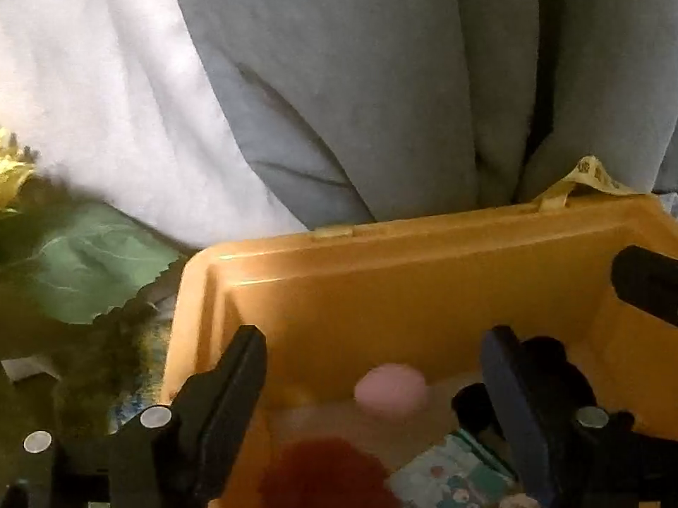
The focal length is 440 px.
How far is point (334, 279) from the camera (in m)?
0.228
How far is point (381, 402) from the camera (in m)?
0.252
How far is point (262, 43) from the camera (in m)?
0.203
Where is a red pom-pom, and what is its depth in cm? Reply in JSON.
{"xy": [330, 505], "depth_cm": 18.5}
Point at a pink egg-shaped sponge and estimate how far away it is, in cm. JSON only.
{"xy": [390, 389], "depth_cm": 25.3}
